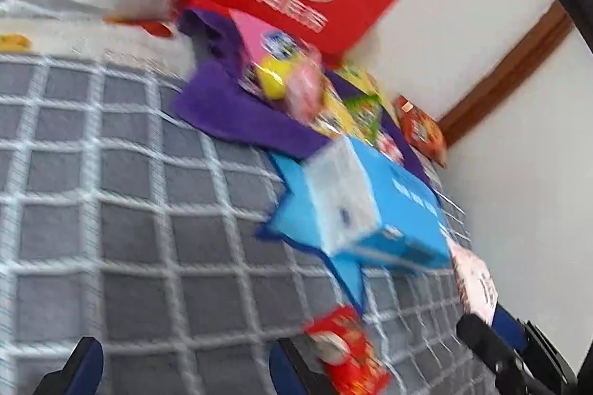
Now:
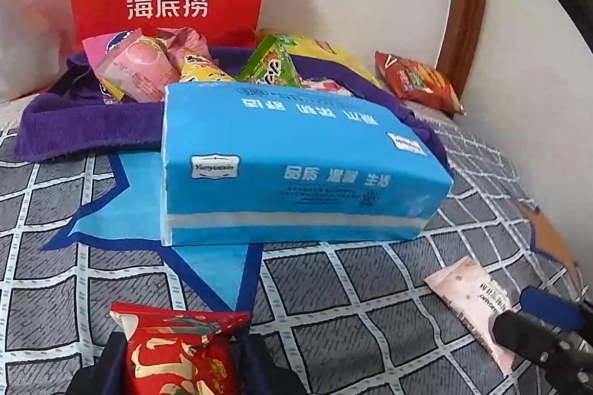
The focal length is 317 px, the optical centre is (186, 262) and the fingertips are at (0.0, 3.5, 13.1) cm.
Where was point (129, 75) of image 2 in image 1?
[300, 92]
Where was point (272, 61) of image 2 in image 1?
[366, 110]
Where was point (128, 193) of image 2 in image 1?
[296, 202]
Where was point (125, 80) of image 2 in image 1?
[297, 95]
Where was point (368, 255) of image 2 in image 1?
[402, 283]
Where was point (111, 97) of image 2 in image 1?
[258, 89]
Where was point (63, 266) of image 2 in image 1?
[278, 260]
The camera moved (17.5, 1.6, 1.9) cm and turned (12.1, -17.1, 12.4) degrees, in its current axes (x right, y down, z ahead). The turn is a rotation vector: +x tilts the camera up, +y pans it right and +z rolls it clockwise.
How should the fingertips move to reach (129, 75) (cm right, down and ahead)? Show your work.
In image 1: (300, 92)
Lens distortion: too large to triangulate
Estimated depth ≈ 19.8 cm
Right of the camera ≈ -4.1 cm
Down from the camera ≈ -13.6 cm
Offset = (right, down, depth) - fingertips = (-4.1, -13.6, 19.8) - (0.0, 3.5, 13.1) = (-4.1, -17.1, 6.7) cm
Would closing now pinch that exact spot? no
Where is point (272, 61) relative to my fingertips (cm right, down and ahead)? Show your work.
In image 1: (366, 110)
Lens distortion: too large to triangulate
Estimated depth ≈ 23.4 cm
Right of the camera ≈ 7.7 cm
Down from the camera ≈ -18.0 cm
Offset = (right, down, depth) - fingertips = (7.7, -18.0, 23.4) - (0.0, 3.5, 13.1) = (7.7, -21.5, 10.3) cm
Would closing now pinch that exact spot? no
